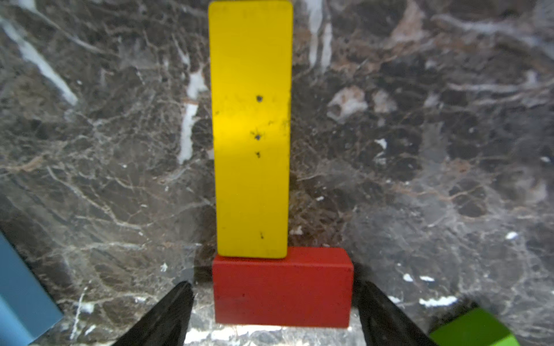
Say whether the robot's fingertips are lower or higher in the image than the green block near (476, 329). Higher.
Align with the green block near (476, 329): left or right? Right.
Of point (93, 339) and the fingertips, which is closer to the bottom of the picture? Point (93, 339).
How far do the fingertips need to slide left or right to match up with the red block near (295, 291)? 0.3 inches to the right.
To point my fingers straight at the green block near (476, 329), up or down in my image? Down.
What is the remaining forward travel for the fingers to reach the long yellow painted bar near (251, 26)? 0.8 inches.
